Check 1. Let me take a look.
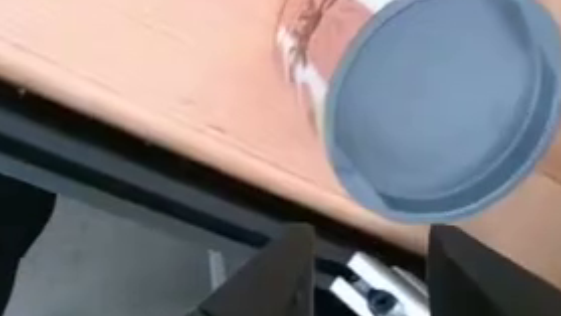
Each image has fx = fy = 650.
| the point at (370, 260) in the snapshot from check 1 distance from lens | 9.3 inches |
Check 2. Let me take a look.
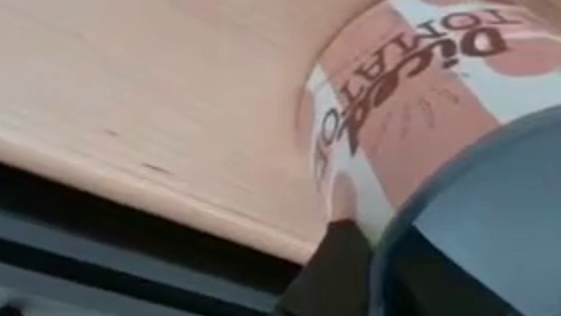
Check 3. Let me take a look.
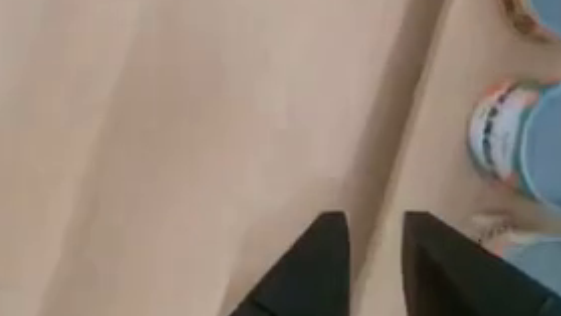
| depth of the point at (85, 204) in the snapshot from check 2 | 5.7 inches |
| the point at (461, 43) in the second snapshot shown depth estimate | 4.3 inches |
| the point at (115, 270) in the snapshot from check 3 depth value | 14.7 inches |
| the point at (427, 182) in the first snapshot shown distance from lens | 6.4 inches |
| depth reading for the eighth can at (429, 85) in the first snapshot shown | 5.9 inches |
